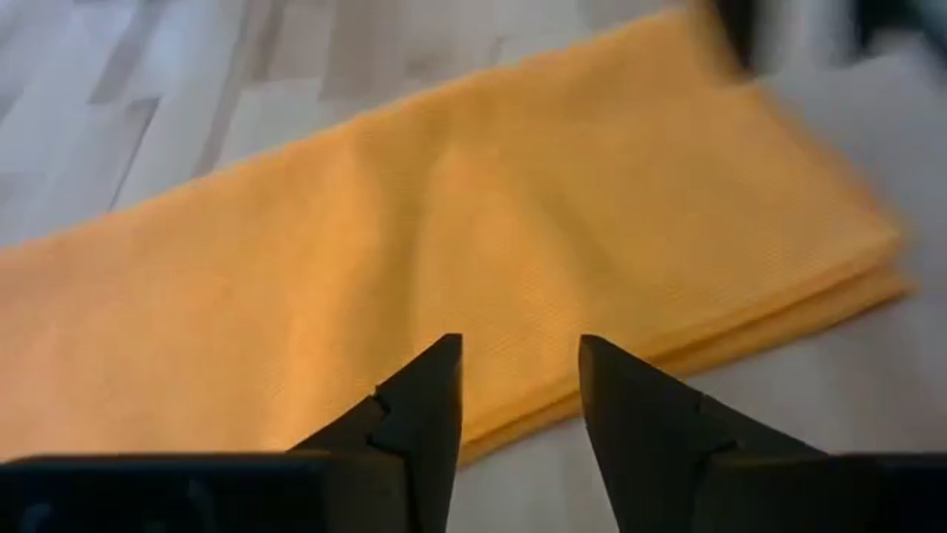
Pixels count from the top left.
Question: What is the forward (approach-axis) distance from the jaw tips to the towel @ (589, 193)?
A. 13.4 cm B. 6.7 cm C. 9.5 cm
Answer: C

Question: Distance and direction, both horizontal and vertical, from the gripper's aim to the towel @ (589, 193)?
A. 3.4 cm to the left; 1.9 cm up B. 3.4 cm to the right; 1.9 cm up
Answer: B

